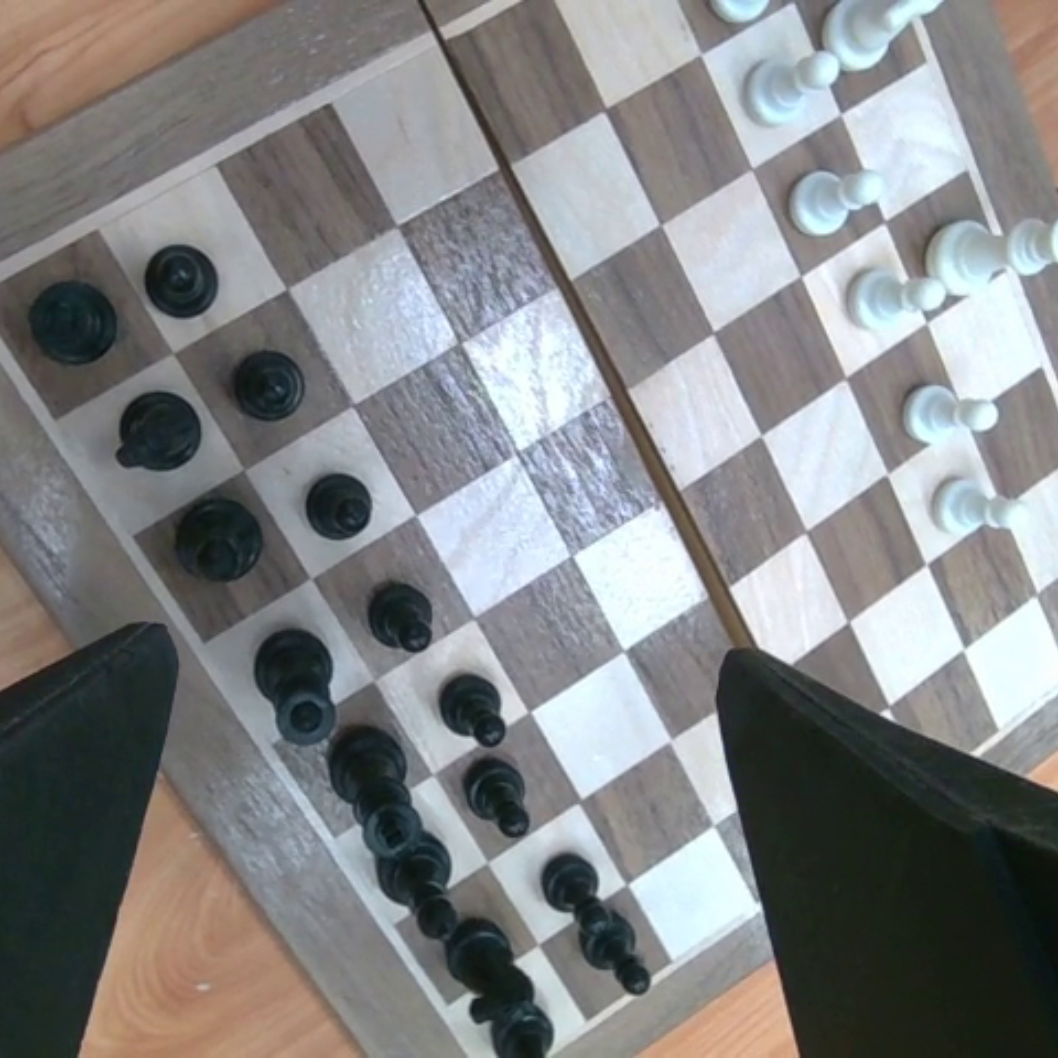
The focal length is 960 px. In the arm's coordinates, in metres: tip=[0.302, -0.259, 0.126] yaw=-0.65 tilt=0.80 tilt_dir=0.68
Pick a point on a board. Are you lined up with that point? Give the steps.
Board: at (532, 419)
Where the gripper would land if lowered straight down: (361, 578)
Gap right in the picture ≈ 0.043 m
Gap up in the picture ≈ 0.040 m
Picture right, in the arm's axes = (cos(yaw), sin(yaw)) = (cos(-0.65), sin(-0.65)) = (0.796, -0.605)
Picture up, in the arm's axes = (-sin(yaw), cos(yaw)) = (0.605, 0.796)
Move = gap right * picture right + gap up * picture up = 0.043 * (0.796, -0.605) + 0.040 * (0.605, 0.796) = (0.058, 0.006) m
New position = tip + move = (0.302, -0.259) + (0.058, 0.006) = (0.360, -0.253) m
Distance to move = sqrt(0.058^2 + 0.006^2) = 0.058 m
Lined up (within 0.02 m)? 0.058 >= 0.02, so no
